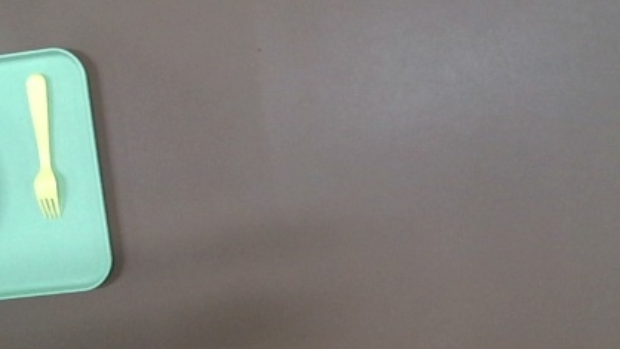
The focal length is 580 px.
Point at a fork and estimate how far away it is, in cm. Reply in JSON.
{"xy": [45, 181], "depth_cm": 62.5}
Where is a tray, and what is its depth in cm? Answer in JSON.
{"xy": [12, 254], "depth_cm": 63.5}
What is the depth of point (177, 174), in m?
0.62
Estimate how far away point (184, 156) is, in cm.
62.0
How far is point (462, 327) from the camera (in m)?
0.61
